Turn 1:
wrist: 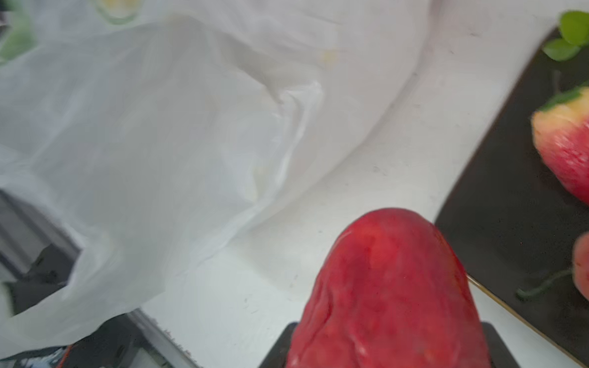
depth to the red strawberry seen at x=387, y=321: 7.3 centimetres
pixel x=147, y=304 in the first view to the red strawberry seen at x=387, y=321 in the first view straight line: 33.9 centimetres
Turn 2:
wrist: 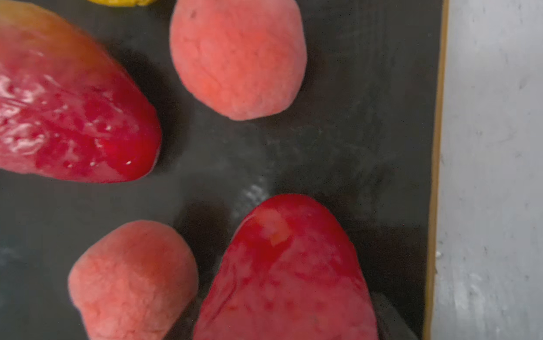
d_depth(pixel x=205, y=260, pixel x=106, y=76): 2.3 centimetres
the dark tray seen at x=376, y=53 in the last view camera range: 9.6 centimetres
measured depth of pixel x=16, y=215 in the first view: 50.8 centimetres
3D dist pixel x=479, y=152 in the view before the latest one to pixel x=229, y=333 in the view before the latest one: 24.8 centimetres
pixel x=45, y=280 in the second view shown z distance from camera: 14.5 centimetres
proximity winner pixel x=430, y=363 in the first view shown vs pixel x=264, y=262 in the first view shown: pixel x=430, y=363 in the first view shown
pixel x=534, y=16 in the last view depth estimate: 9.4 centimetres
